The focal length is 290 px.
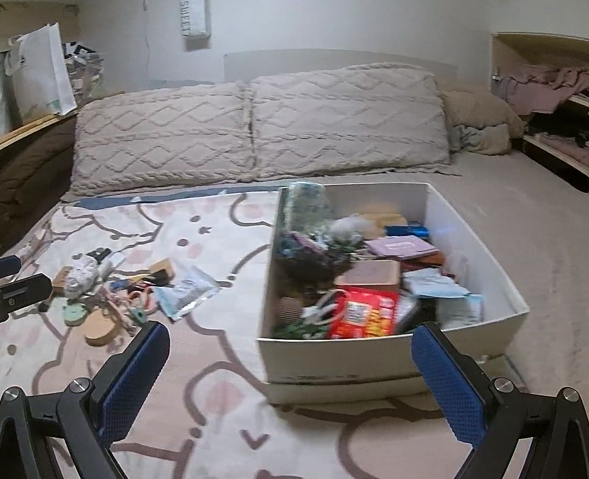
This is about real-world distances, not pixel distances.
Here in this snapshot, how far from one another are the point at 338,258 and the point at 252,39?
1213 mm

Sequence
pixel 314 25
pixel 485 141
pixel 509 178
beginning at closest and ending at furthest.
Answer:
pixel 509 178 < pixel 485 141 < pixel 314 25

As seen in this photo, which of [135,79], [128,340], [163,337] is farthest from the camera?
[135,79]

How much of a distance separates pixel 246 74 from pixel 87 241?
3.372 ft

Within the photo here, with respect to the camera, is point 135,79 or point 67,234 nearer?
point 67,234

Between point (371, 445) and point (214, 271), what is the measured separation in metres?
0.35

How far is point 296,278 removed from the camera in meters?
0.35

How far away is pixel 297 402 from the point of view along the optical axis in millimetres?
265

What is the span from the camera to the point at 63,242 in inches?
21.26

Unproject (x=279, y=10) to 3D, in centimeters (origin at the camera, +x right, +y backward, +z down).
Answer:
(-6.6, -99.9, -104.3)

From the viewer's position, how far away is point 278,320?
0.991 feet

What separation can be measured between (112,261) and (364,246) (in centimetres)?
48.3

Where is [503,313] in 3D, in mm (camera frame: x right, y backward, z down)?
(227, -242, 79)

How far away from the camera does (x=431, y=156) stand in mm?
843

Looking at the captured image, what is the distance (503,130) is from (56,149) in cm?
174.5

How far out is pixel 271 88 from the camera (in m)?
0.87

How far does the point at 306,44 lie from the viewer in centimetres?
109.9

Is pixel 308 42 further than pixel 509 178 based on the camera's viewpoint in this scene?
Yes

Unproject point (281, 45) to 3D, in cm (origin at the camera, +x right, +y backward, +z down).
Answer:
(-5.9, -109.9, -89.4)

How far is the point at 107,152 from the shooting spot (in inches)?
30.44

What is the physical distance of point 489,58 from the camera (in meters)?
1.05

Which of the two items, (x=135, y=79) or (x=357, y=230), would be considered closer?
(x=357, y=230)

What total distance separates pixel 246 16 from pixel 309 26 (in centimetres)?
29.3
